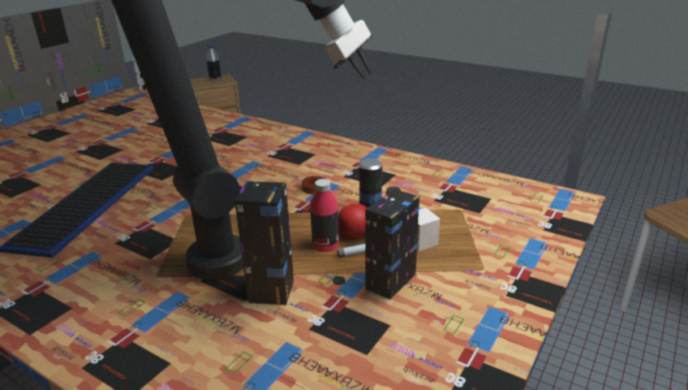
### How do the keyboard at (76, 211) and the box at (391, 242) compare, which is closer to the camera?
The box.

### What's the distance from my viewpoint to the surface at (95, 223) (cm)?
127.8 cm.

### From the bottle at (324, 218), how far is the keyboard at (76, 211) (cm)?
62.1 cm.

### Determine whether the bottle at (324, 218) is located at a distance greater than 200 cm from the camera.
No.

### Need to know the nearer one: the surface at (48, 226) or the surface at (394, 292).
The surface at (394, 292).

